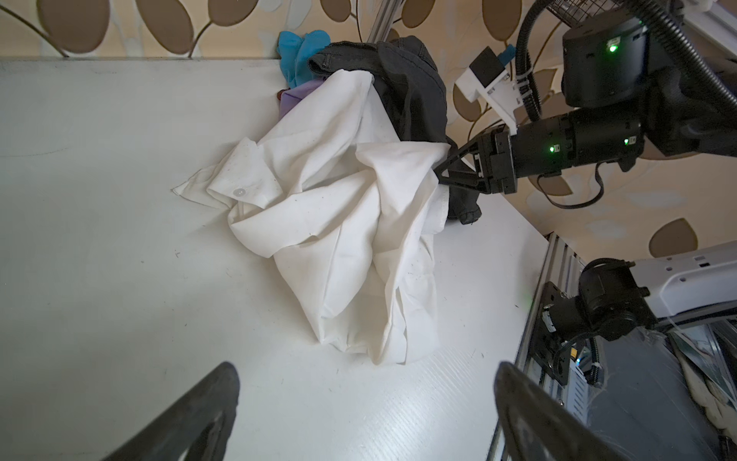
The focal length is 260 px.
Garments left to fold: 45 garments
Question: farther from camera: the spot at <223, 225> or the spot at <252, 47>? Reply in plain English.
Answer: That's the spot at <252, 47>.

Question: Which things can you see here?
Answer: White, black, purple and blue fabrics, a pale table, robot arms, cables and a patterned wall

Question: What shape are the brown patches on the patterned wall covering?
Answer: Rounded, leaf-like ovals

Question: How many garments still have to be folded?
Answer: There are 45 garments left to fold.

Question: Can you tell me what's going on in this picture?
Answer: A black robot gripper is at the edge of a crumpled white cloth on a pale table, with darker and coloured fabrics piled behind it.

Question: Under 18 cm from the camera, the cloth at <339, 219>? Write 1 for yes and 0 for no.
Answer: 0

